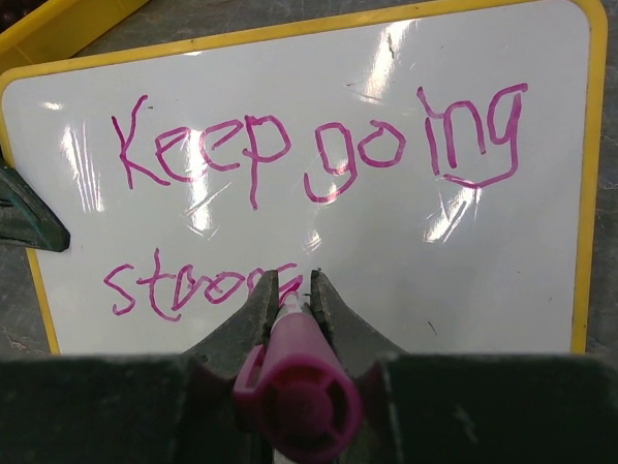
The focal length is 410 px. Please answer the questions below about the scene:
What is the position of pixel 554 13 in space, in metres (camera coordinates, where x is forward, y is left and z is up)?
(0.169, -0.102, 0.091)

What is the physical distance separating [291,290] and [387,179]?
76 millimetres

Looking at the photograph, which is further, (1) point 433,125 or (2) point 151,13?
(2) point 151,13

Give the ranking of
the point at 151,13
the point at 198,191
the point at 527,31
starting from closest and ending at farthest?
1. the point at 527,31
2. the point at 198,191
3. the point at 151,13

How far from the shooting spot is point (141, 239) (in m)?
0.232

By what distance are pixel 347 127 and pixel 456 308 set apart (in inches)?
4.02

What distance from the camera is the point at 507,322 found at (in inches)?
7.57

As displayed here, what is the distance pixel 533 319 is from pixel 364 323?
0.131 meters

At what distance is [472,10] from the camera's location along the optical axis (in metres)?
0.176

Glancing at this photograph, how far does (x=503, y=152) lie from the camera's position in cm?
18.2

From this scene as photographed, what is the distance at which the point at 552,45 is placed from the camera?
6.73 inches

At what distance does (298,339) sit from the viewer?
0.075 meters

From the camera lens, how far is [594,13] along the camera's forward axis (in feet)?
0.541

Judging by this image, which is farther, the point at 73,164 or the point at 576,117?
the point at 73,164

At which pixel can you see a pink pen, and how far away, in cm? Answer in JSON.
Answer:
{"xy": [298, 389], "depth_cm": 6.0}

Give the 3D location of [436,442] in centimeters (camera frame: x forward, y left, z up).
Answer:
(3.1, -1.0, -1.6)

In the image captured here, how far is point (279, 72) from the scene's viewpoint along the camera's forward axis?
7.81 inches

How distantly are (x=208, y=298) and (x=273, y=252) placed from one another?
4.8 cm
